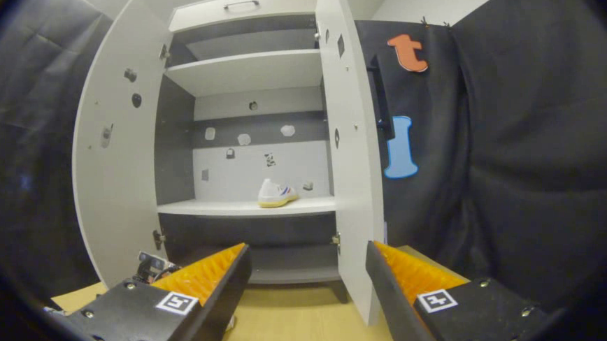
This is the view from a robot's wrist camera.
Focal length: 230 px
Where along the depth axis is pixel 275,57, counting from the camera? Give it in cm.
approximately 58.0 cm
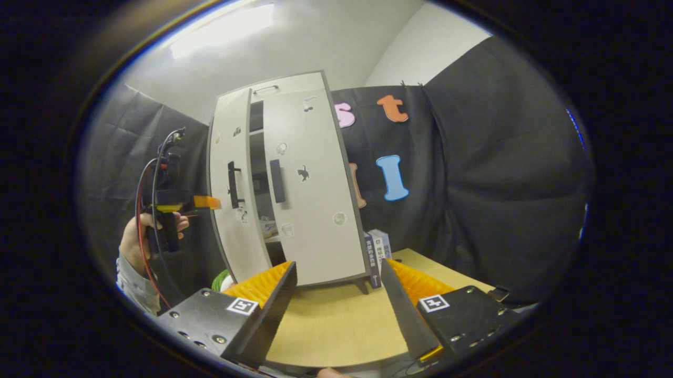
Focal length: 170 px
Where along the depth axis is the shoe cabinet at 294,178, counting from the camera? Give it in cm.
approximately 53.0 cm
